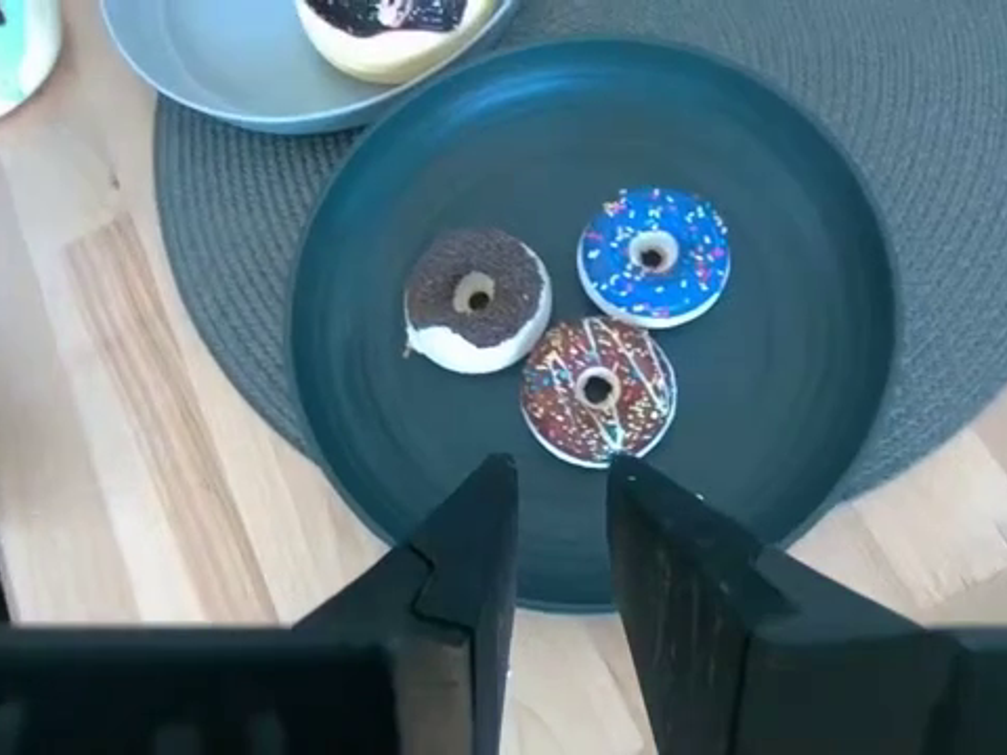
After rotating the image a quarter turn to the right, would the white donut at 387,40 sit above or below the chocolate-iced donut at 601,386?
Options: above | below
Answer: above
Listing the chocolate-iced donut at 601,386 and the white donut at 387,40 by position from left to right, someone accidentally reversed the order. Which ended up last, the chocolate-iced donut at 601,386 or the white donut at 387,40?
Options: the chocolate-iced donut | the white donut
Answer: the white donut
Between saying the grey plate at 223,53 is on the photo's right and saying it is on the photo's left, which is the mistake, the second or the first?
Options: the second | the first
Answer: the first
